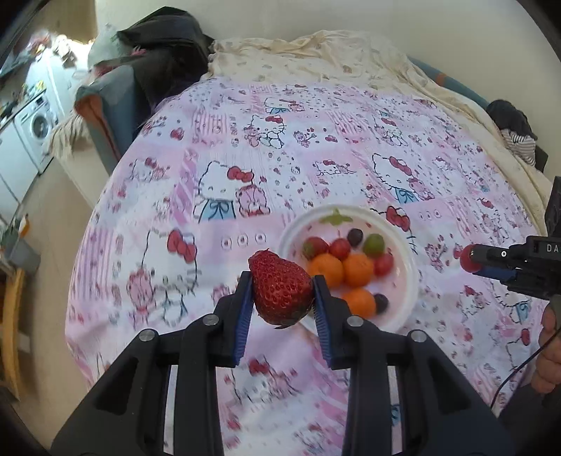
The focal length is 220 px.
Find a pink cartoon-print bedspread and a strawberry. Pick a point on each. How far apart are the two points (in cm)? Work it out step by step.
Pink cartoon-print bedspread: at (228, 160), depth: about 36.0 cm
Strawberry: at (283, 292), depth: about 10.0 cm
Offset in the image plane: about 17.3 cm
Depth offset = 36.0 - 10.0 = 26.0 cm
Distance = sqrt(offset in the image plane^2 + depth offset^2) = sqrt(17.3^2 + 26.0^2) = 31.2 cm
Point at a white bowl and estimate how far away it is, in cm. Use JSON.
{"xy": [400, 285], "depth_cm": 25.8}
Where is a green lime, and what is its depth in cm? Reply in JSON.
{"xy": [374, 246], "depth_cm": 27.7}
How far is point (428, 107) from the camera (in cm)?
67.9
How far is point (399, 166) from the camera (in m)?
0.394
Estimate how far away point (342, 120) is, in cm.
48.4
